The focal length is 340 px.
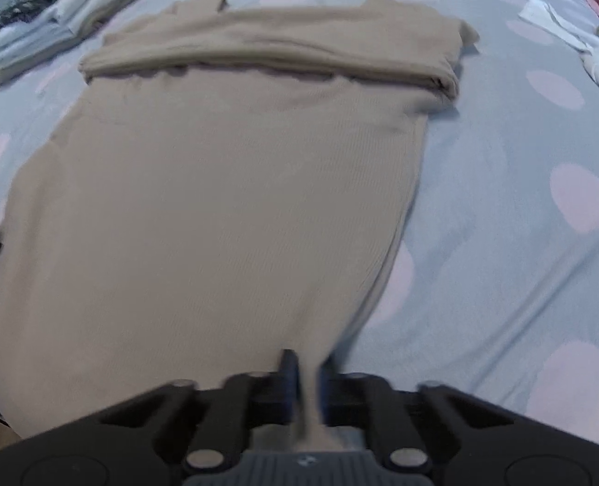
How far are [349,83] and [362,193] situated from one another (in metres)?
0.11

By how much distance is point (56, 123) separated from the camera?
312mm

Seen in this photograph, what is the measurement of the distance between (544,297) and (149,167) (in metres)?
0.27

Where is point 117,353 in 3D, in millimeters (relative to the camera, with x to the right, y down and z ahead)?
(-94, 54, 153)

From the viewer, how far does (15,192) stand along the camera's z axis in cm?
24.1

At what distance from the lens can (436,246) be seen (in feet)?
0.60

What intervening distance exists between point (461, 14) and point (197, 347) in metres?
0.47

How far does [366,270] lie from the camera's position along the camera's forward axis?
17.4cm

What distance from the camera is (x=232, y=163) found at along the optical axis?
22.0 cm

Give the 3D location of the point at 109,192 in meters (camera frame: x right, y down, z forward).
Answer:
(-0.137, -0.039, 0.224)

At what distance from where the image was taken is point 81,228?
0.21 meters

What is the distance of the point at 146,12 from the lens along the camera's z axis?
0.45 meters

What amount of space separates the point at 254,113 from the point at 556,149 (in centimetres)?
23.7

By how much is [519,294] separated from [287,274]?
129 millimetres

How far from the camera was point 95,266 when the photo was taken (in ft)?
0.65

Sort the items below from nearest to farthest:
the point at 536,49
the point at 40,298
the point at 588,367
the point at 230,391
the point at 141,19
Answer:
the point at 230,391 < the point at 588,367 < the point at 40,298 < the point at 536,49 < the point at 141,19

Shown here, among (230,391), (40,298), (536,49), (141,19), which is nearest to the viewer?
(230,391)

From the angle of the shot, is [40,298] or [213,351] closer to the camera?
[213,351]

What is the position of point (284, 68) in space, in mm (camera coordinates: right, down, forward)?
(-14, -148, 267)

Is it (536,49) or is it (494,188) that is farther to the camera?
(536,49)

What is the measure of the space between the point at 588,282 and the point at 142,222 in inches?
11.14

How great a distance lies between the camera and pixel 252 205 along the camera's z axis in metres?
0.20

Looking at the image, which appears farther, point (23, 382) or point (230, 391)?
point (23, 382)
